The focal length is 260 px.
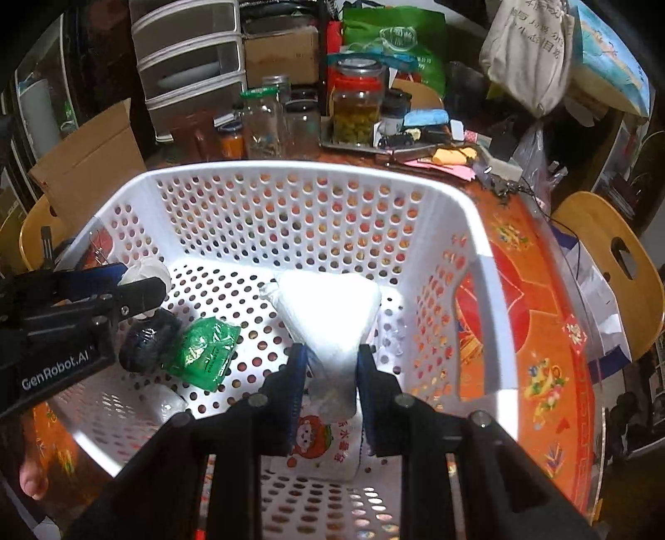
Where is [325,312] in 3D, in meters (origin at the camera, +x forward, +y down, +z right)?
(0.133, 0.014, -0.002)

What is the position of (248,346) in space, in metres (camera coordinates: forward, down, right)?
(0.207, 0.052, -0.069)

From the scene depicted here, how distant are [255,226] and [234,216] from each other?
0.02 metres

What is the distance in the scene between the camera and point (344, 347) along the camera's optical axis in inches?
4.71

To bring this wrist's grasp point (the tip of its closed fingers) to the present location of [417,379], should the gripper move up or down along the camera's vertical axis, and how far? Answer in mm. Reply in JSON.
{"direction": "down", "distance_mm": 34}

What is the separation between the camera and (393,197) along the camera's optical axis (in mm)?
174

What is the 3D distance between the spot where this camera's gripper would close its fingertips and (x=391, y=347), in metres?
0.10

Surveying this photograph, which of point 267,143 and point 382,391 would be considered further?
point 267,143

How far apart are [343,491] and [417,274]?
0.18 metres

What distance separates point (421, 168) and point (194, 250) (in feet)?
1.25

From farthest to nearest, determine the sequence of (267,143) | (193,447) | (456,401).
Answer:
(267,143) > (456,401) > (193,447)

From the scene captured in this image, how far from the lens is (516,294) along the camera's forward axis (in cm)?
25.3

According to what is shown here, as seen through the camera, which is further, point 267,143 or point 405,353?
point 267,143

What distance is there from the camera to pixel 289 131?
14.27 inches

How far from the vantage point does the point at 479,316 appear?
10.9cm

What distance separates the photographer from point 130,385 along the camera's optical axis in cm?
17.7

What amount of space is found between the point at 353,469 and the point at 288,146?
442 millimetres

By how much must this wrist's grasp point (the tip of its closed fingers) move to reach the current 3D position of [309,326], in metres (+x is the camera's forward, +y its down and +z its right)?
(0.001, -0.015, -0.011)

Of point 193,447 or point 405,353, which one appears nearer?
point 193,447

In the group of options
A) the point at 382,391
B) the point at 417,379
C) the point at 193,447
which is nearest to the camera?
the point at 193,447

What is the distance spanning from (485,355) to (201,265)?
277 mm

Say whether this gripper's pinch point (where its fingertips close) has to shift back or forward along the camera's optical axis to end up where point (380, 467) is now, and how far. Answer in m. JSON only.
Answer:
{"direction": "forward", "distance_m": 0.021}

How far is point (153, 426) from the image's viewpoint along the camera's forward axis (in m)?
0.14

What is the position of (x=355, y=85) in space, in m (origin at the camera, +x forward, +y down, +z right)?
(0.342, -0.348, 0.045)

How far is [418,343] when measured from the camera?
7.44 inches

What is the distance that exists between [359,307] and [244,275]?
0.16m

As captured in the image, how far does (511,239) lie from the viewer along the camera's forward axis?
0.31m
